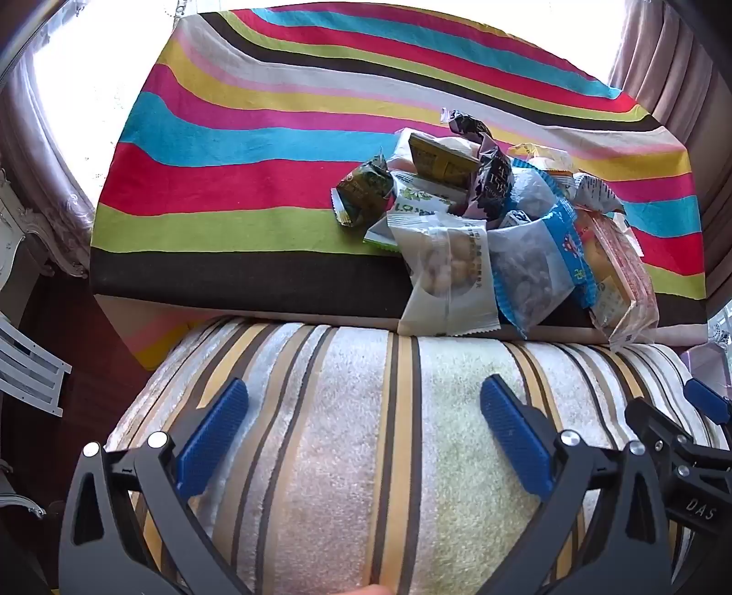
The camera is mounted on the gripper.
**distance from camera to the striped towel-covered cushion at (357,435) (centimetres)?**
9.4 cm

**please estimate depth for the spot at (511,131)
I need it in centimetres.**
32.9 cm

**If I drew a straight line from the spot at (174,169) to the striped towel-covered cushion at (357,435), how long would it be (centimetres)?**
30.3 cm

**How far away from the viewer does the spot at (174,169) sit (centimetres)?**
22.4 cm

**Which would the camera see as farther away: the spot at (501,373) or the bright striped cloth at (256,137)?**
the bright striped cloth at (256,137)

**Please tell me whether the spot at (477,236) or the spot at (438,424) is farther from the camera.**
the spot at (477,236)

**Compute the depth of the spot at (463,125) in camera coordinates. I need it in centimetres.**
25.8 cm

